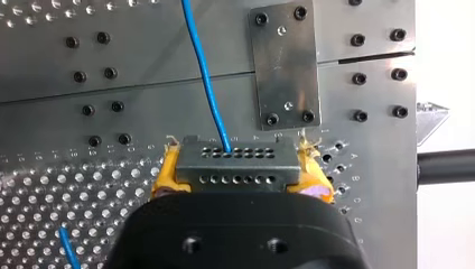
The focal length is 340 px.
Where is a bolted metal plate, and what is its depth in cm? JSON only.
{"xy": [283, 67], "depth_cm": 29.6}
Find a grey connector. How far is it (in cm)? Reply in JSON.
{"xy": [234, 160], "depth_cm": 11.8}
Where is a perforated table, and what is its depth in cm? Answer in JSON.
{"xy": [56, 168], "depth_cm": 34.2}
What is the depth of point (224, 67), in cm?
31.1
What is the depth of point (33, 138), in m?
0.338
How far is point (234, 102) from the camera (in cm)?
30.8
